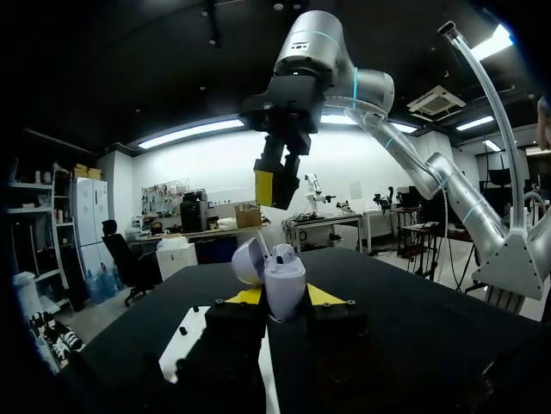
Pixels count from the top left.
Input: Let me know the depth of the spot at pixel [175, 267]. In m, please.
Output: 1.840
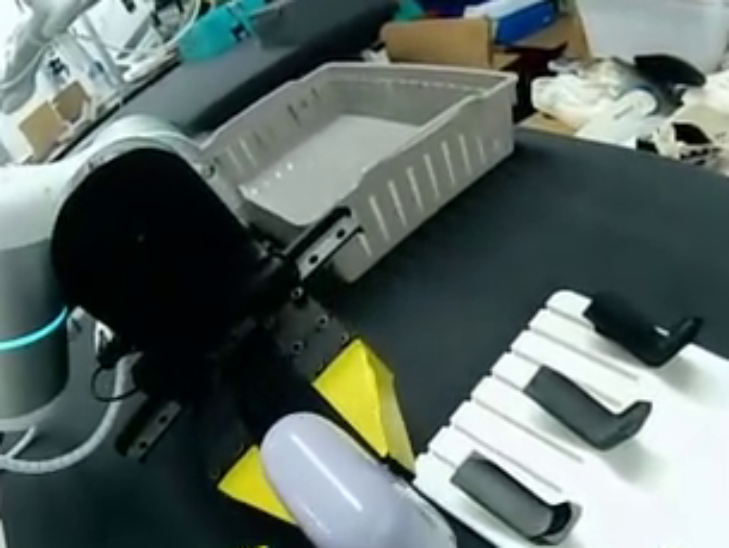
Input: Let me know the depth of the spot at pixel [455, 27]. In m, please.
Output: 1.429
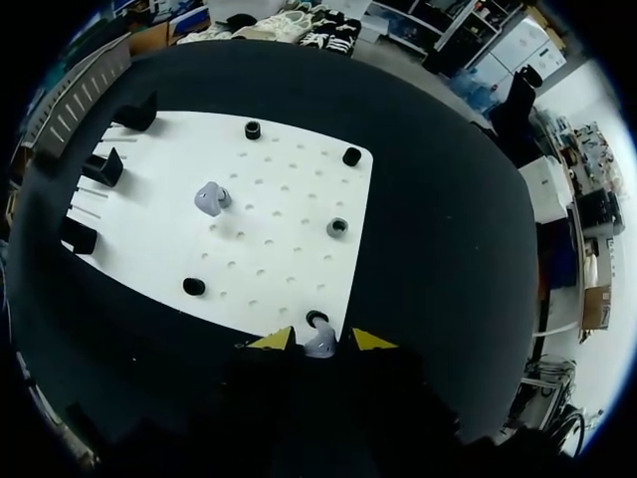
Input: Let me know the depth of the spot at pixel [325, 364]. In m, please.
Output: 0.134
